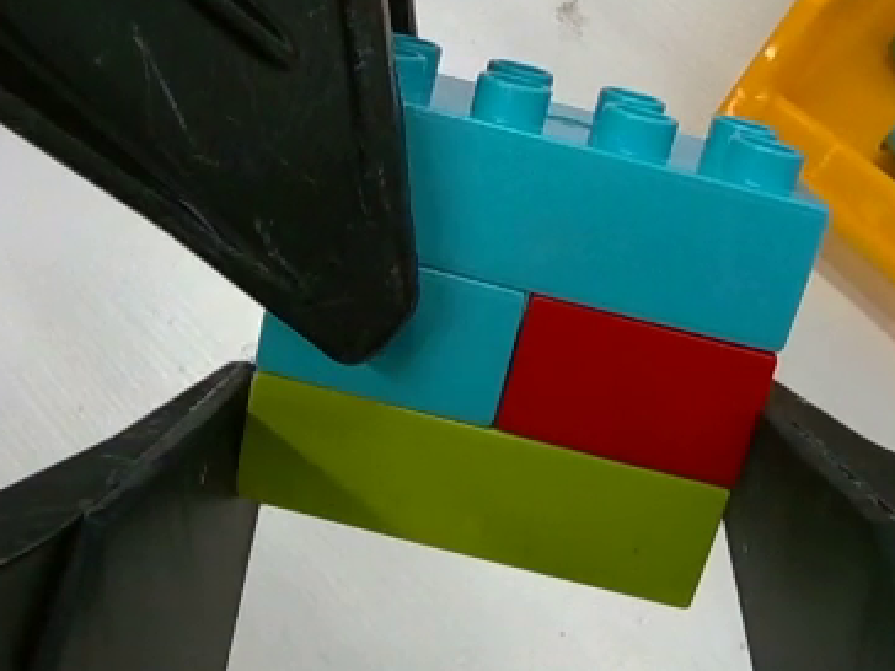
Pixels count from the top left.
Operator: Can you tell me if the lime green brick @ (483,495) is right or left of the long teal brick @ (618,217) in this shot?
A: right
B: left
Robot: B
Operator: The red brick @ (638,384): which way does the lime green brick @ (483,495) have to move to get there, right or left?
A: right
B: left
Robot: A
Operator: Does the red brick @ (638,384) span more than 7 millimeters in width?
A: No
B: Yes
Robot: B
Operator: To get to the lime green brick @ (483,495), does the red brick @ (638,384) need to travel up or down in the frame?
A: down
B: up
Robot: A
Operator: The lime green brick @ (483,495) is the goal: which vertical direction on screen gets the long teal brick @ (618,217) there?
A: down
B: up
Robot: A
